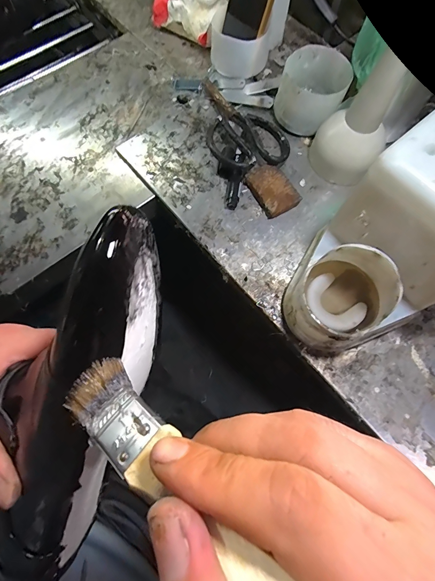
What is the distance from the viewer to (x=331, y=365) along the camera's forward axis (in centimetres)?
34.9

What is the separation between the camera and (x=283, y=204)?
15.63 inches

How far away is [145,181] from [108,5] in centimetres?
40.6

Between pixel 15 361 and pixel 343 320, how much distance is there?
288mm

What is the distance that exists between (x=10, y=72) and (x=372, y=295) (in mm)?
776

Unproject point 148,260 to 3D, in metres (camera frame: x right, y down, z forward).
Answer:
(-0.039, -0.017, 0.173)

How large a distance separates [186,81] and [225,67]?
6.4cm

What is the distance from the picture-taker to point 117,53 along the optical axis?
51.5 cm

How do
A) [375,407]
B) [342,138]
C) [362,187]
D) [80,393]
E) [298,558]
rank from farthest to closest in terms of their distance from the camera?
[342,138]
[375,407]
[362,187]
[80,393]
[298,558]

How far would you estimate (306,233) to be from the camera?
40.1 centimetres

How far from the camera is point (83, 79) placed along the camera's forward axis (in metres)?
0.493

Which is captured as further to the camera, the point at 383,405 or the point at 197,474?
the point at 383,405

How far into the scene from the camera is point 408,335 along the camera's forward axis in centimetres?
36.0

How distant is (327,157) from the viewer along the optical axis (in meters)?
0.410

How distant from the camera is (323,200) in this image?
41.8 centimetres

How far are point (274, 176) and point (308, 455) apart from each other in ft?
1.240

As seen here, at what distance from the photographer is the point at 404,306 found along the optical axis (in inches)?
12.73

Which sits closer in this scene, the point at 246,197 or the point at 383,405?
the point at 383,405

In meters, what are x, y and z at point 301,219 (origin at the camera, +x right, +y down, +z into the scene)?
(0.111, -0.094, 0.408)

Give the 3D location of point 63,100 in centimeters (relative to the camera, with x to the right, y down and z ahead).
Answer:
(-23.7, -29.2, 47.5)

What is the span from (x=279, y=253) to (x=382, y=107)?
0.195 meters

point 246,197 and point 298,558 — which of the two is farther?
point 246,197

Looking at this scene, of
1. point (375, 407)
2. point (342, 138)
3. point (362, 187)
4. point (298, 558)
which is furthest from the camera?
point (342, 138)
